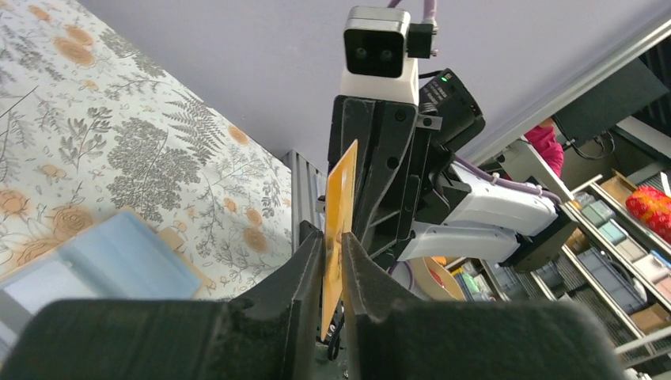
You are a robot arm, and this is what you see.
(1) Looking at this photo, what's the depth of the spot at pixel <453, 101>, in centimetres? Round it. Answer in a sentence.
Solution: Measured from the camera, the spot at pixel <453, 101> is 30 cm away.
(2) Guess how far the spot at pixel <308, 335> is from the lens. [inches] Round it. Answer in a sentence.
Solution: Along the camera's viewing axis, the spot at pixel <308, 335> is 4 in out.
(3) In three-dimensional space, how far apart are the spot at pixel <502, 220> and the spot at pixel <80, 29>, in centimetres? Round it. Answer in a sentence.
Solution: The distance from the spot at pixel <502, 220> to the spot at pixel <80, 29> is 59 cm.
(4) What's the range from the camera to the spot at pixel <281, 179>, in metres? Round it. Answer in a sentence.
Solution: From where the picture was taken, the spot at pixel <281, 179> is about 0.60 m away.
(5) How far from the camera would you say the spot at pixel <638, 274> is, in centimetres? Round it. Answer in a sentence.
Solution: The camera is separated from the spot at pixel <638, 274> by 309 cm.
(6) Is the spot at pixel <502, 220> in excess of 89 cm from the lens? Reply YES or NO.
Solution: NO
